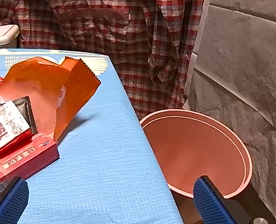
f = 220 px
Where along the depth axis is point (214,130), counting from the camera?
49.7 cm.
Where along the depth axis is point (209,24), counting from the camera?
54.2 cm.
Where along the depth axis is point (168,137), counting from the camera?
52.5 cm.
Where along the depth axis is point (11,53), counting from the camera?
49.3 cm.
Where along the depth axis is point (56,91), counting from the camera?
27.9 cm.
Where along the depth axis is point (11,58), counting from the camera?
48.5 cm.
